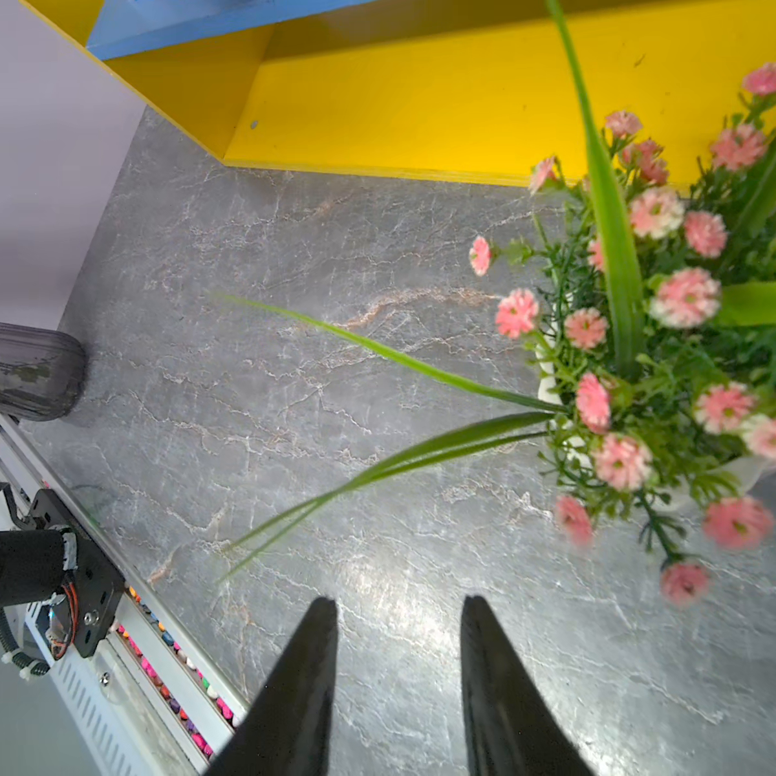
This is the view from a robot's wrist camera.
the pink plant at (685, 300) L-R distance from jaws ... 5.8 cm right
depth at the pink plant at (685, 300) ... 8.7 cm
